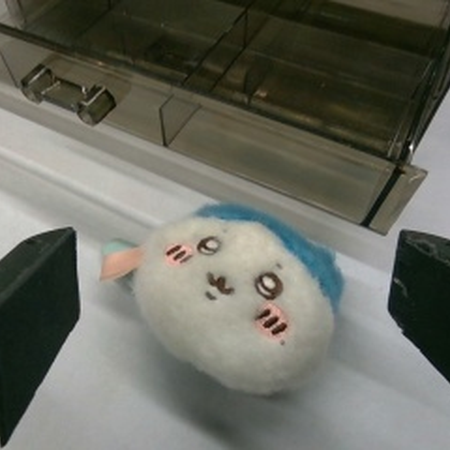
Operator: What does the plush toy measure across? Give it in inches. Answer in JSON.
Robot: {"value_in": 2.3}
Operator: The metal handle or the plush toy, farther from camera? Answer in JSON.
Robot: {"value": "metal handle"}
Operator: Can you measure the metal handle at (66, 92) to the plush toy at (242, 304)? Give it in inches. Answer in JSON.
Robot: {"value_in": 3.7}
